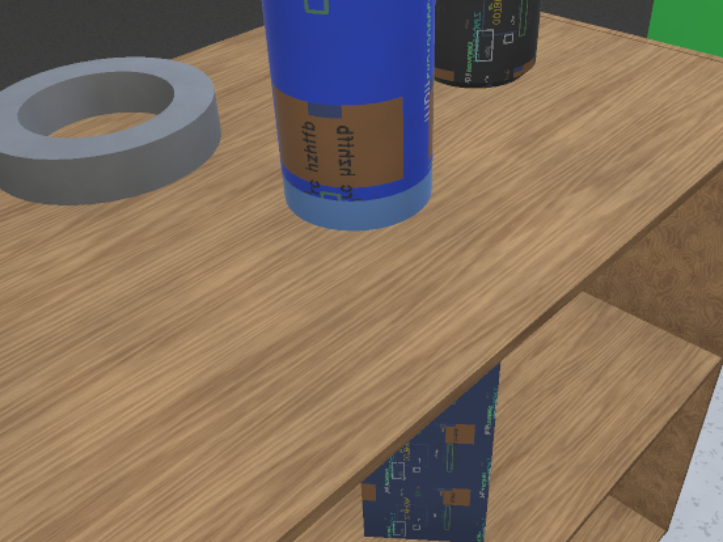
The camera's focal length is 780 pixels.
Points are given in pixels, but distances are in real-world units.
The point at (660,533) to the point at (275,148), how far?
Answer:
50.7 centimetres.
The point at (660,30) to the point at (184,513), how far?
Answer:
96.9 centimetres.
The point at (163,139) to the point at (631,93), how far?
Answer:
25.3 centimetres.
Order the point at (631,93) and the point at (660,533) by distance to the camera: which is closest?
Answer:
The point at (631,93).
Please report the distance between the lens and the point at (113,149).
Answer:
34.6 centimetres.
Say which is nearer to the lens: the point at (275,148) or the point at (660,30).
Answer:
The point at (275,148).
